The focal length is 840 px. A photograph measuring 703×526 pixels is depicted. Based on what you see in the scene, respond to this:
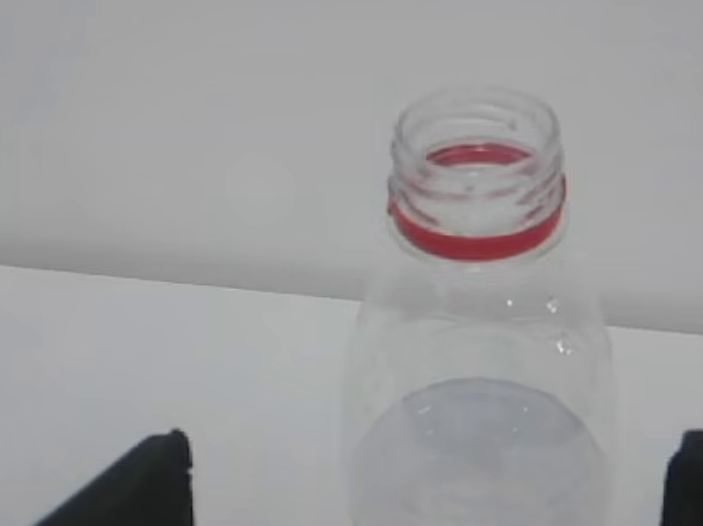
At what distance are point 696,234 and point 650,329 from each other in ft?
0.207

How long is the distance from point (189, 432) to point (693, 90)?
266 millimetres

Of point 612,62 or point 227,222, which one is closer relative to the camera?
point 612,62

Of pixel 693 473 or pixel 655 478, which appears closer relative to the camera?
pixel 693 473

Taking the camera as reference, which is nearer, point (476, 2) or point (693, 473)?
point (693, 473)

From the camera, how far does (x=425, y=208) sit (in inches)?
5.65

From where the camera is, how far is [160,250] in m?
0.487

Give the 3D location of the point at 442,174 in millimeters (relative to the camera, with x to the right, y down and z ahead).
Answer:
(15, -15, 143)

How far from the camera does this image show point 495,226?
140 millimetres

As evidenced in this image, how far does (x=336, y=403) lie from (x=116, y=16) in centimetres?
20.0

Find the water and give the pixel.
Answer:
(478,492)

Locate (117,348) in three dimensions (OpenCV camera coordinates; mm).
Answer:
(-117, 43, 437)

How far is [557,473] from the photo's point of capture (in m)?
0.175

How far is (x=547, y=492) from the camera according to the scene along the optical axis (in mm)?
175

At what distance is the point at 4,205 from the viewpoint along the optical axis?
0.495 m

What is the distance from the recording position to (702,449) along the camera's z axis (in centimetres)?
10.2

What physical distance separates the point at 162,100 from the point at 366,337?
0.151 m

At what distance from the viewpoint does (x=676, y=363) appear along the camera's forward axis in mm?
390
